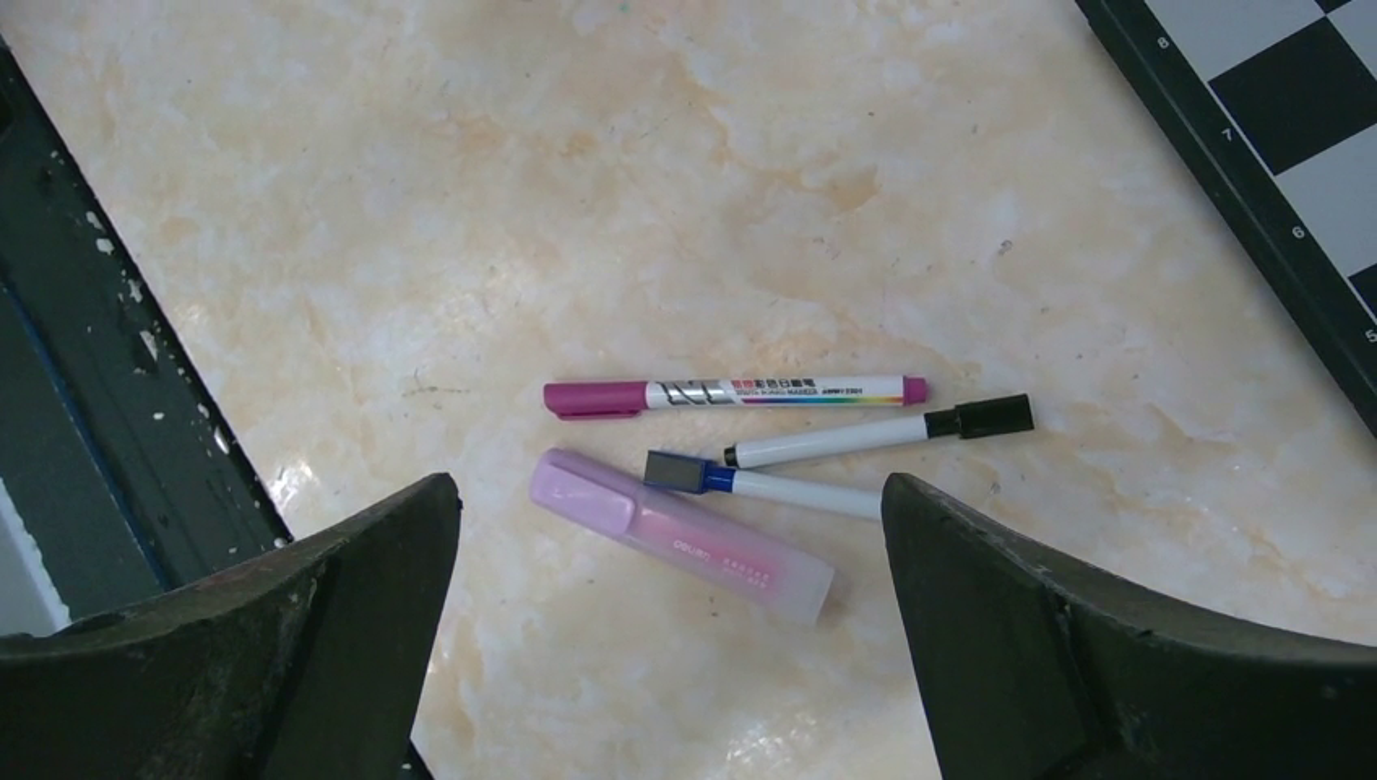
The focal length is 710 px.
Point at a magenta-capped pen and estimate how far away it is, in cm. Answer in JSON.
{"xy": [575, 398], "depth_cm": 27.2}
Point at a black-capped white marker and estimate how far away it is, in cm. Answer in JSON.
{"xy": [1001, 415], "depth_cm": 23.1}
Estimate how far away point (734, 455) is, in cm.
25.5
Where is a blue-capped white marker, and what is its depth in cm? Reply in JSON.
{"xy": [676, 472], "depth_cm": 25.7}
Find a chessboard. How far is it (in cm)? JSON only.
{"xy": [1249, 72], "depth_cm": 21.0}
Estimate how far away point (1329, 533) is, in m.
0.215
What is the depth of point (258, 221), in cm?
32.8
